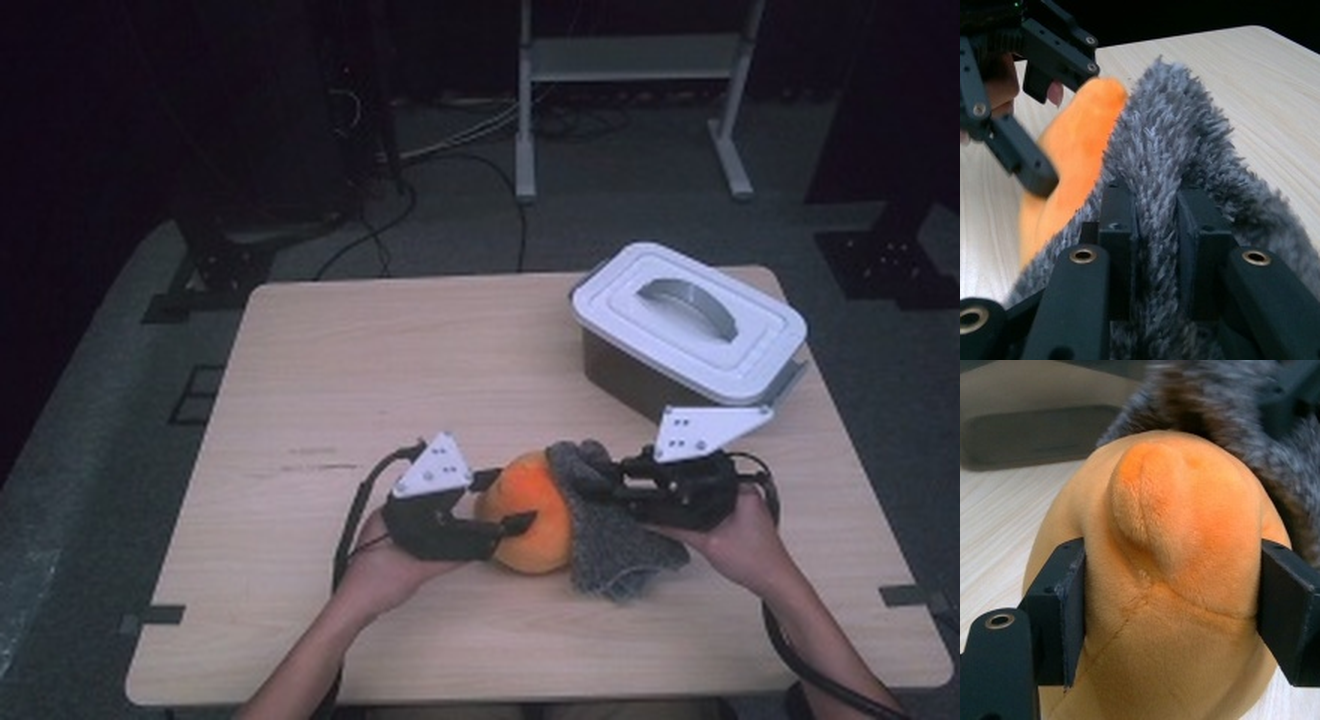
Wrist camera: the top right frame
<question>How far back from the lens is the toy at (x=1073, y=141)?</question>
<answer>Maybe 5.1 inches.</answer>
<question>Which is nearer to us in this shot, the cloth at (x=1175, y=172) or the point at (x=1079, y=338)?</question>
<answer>Looks like the point at (x=1079, y=338).</answer>
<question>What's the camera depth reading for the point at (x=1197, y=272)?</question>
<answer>The depth is 2.9 inches.</answer>
